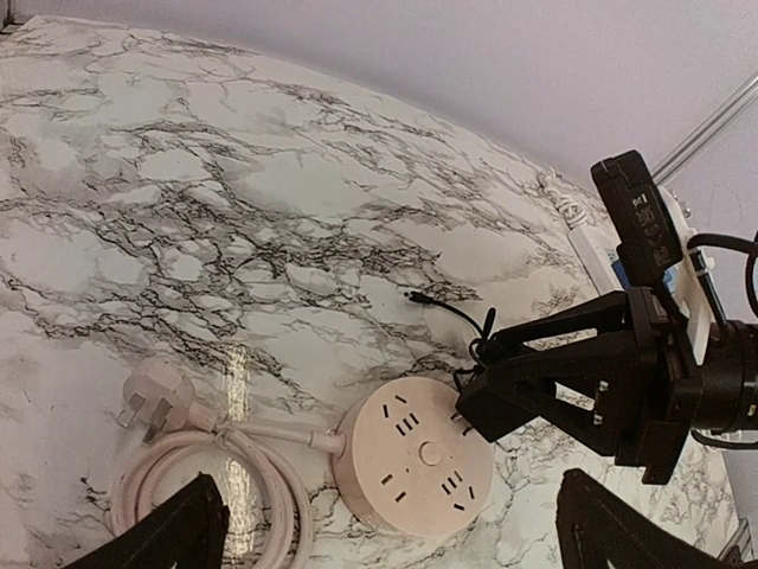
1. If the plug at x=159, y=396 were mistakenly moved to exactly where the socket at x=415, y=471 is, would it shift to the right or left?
right
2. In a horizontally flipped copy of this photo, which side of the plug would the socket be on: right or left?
left
